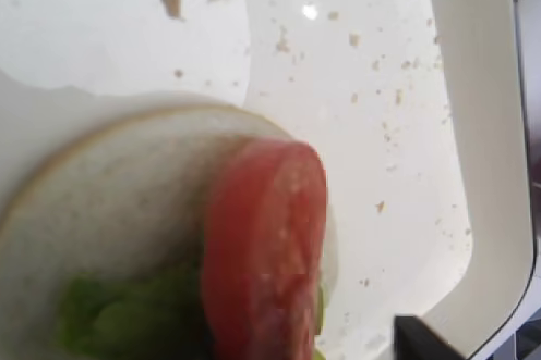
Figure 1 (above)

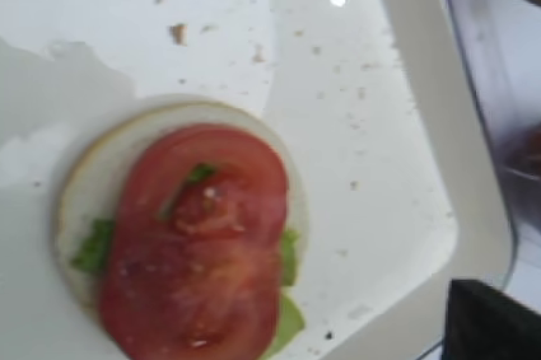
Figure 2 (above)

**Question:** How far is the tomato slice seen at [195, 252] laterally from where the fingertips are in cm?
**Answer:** 0.5 cm to the left.

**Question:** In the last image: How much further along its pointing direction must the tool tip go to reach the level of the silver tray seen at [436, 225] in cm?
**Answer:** 15.4 cm.

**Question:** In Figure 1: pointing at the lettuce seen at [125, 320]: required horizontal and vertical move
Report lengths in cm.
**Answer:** 4.2 cm to the left, 0.9 cm up.

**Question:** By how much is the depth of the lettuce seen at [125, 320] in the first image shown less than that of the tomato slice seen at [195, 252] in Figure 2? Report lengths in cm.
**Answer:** 8.6 cm.

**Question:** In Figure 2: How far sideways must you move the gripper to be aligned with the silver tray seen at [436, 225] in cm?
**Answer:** 10.4 cm to the right.

